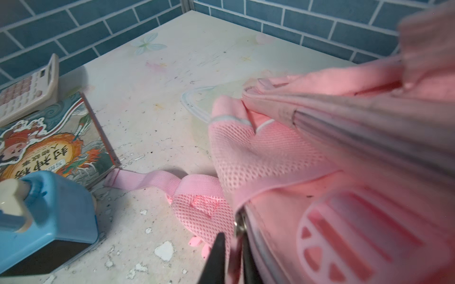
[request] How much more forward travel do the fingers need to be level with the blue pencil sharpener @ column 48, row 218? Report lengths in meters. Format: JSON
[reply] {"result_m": 0.043}
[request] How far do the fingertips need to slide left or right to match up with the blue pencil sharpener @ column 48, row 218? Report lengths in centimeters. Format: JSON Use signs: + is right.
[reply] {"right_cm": -16.6}
